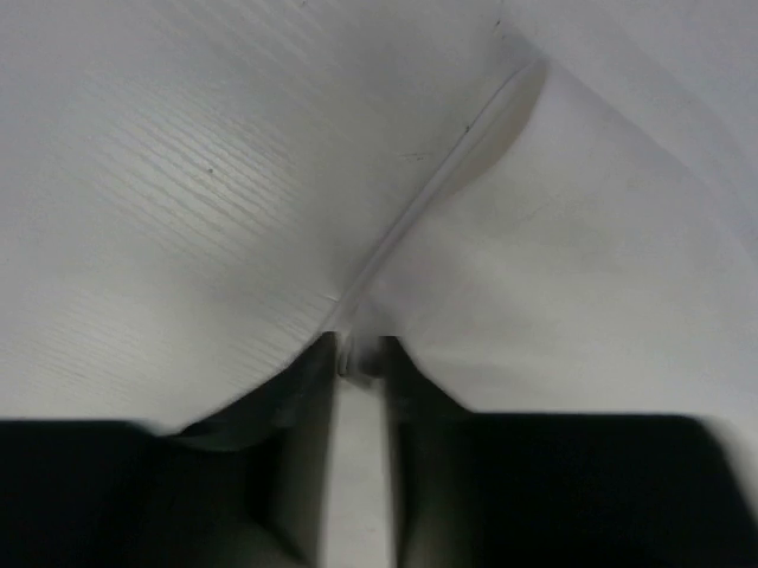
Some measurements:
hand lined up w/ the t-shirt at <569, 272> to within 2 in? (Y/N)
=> N
